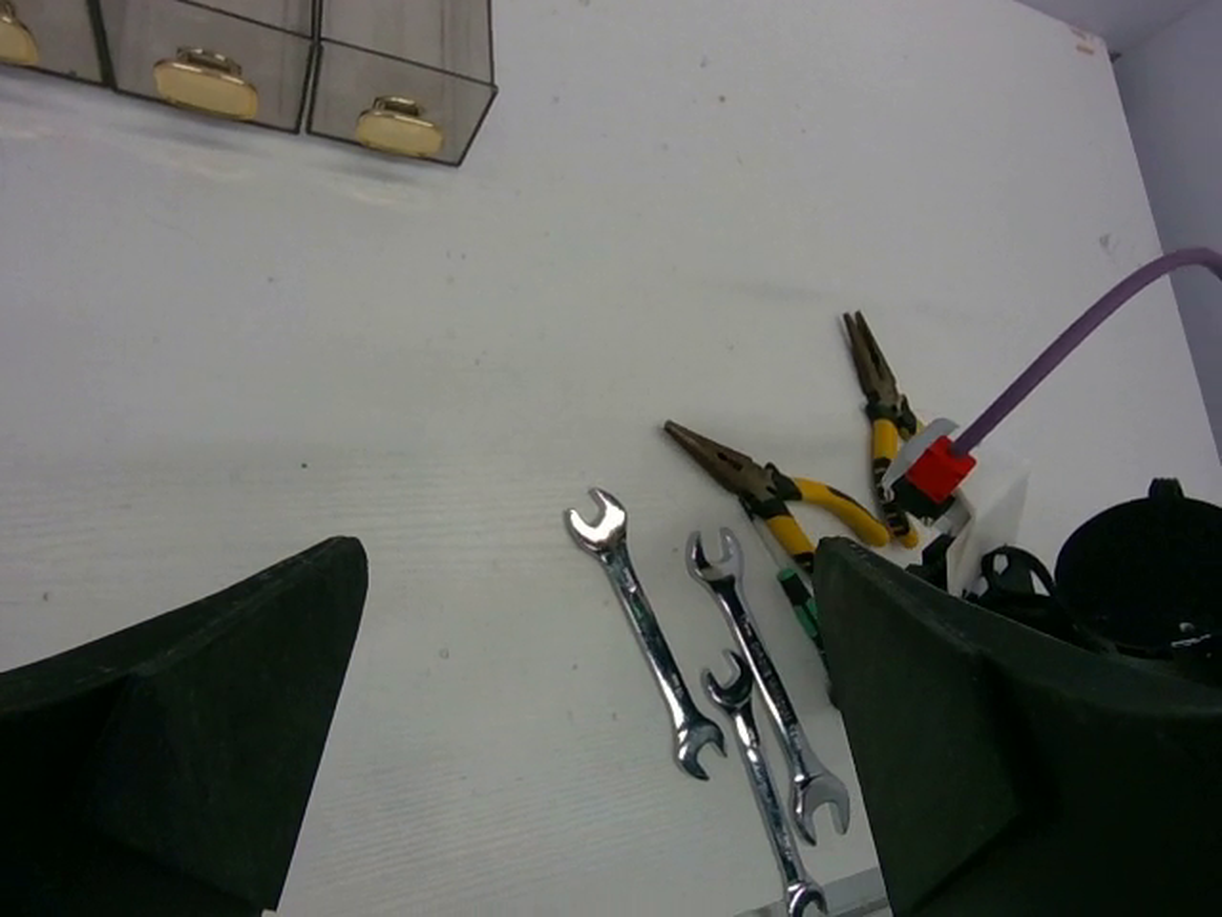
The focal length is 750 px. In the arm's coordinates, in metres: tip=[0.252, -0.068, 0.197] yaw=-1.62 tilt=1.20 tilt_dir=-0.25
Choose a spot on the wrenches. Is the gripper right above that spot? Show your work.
Wrenches: at (648, 633)
Where the gripper would land: (392, 620)
Gap right in the image ≈ 0.127 m
Gap up in the image ≈ -0.004 m
Image right, in the arm's axes = (cos(yaw), sin(yaw)) = (cos(-1.62), sin(-1.62)) = (-0.049, -0.999)
Image up, in the arm's axes = (-sin(yaw), cos(yaw)) = (0.999, -0.049)
Move = gap right * image right + gap up * image up = 0.127 * (-0.049, -0.999) + (-0.004) * (0.999, -0.049) = (-0.010, -0.127) m
Target = tip + move = (0.252, -0.068) + (-0.010, -0.127) = (0.242, -0.195) m
Length of the move = sqrt((-0.010)^2 + (-0.127)^2) = 0.127 m
Lined up (within 0.02 m)? 0.127 >= 0.02, so no
